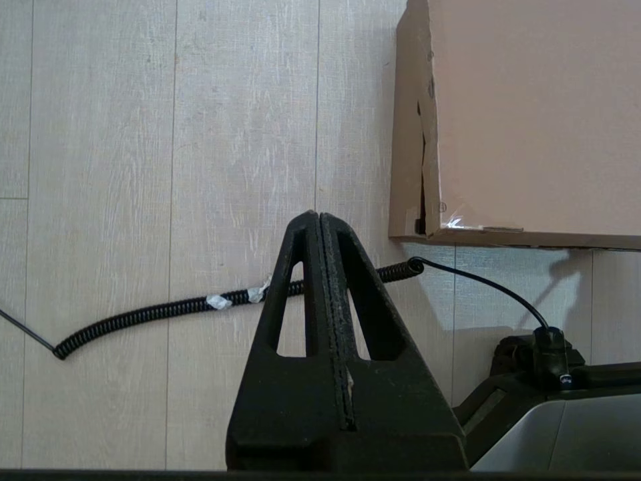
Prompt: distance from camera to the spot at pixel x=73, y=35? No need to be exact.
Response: 614 mm from the camera.

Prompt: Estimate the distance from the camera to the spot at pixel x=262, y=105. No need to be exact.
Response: About 653 mm.

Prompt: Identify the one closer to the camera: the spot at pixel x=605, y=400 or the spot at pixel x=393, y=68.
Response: The nearer one is the spot at pixel x=605, y=400.

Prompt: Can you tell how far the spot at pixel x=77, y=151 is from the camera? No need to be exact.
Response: The camera is 617 mm from the spot at pixel x=77, y=151.

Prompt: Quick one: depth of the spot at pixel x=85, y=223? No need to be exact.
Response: I'd estimate 620 mm.

